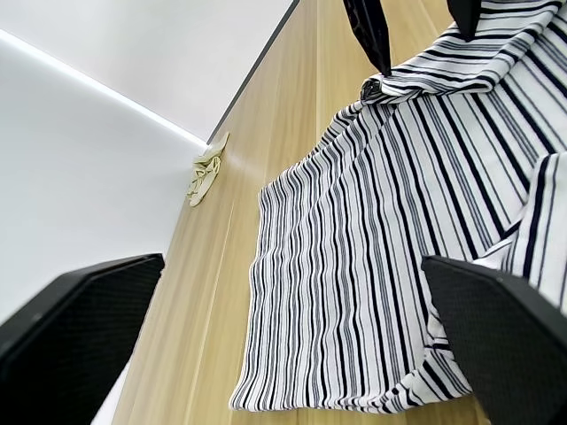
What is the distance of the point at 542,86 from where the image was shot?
0.521 ft

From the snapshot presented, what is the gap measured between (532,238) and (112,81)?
112.1cm

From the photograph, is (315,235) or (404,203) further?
(315,235)

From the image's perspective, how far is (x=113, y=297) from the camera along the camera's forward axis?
67 millimetres

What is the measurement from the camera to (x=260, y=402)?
258 mm

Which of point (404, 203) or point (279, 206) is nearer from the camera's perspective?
point (404, 203)

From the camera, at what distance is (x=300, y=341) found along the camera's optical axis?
252 millimetres

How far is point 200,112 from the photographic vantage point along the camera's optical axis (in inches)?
37.85

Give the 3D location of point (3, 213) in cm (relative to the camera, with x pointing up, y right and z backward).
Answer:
(4.4, -67.6, -62.7)

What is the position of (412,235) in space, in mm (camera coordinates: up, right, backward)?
(-3, 89, -194)

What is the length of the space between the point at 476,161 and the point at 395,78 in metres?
0.125

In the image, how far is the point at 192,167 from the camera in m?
0.997

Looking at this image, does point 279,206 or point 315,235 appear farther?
point 279,206

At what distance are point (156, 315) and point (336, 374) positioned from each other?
647 millimetres

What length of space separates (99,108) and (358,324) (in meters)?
1.032

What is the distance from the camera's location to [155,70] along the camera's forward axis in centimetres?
84.7

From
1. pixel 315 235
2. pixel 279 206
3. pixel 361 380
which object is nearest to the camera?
pixel 361 380

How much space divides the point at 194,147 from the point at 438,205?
3.334 feet

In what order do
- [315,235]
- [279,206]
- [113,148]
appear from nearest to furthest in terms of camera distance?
[315,235] < [279,206] < [113,148]

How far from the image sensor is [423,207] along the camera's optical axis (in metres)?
0.195

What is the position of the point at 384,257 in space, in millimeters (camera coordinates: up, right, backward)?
(-19, 74, -207)

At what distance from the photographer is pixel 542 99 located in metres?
0.157

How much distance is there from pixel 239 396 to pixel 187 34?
924 millimetres
